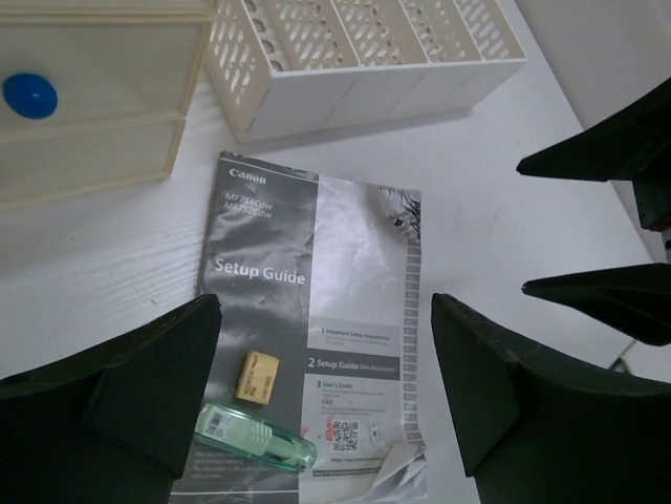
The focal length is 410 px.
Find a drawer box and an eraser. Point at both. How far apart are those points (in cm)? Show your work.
Drawer box: at (43, 168), depth ≈ 23.7 cm
Eraser: at (255, 383), depth ≈ 27.8 cm
Offset across the image ≈ 18.0 cm
Depth offset = 27.8 - 23.7 = 4.1 cm
Straight-line distance = √(offset across the image² + depth offset²) = √(18.0² + 4.1²) = 18.5 cm
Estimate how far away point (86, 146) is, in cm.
23.5
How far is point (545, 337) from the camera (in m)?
0.463
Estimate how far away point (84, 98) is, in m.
0.198
